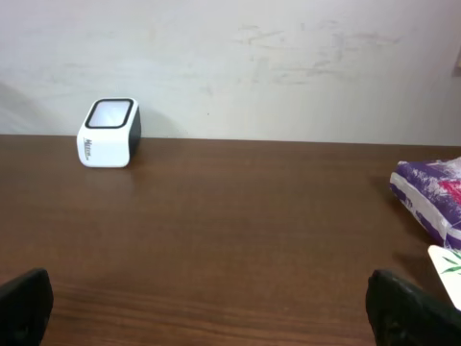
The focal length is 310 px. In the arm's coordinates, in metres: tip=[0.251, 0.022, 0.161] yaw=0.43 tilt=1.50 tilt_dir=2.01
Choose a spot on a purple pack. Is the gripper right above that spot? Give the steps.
Purple pack: pixel (455, 192)
Where the gripper would land: below the image
Error right in the image ~ 0.268 m
Error up in the image ~ 0.222 m
Image right, in the arm's axes = (cos(yaw), sin(yaw)) = (cos(0.43), sin(0.43)) = (0.909, 0.417)
Image up, in the arm's axes = (-sin(yaw), cos(yaw)) = (-0.417, 0.909)
Move = error right * image right + error up * image up = 0.268 * (0.909, 0.417) + 0.222 * (-0.417, 0.909) = (0.151, 0.314) m
Target = tip + move = (0.251, 0.022) + (0.151, 0.314) = (0.402, 0.336) m
Distance to move = sqrt(0.151**2 + 0.314**2) = 0.348 m
Lined up (within 0.02 m)? 0.348 >= 0.02, so no
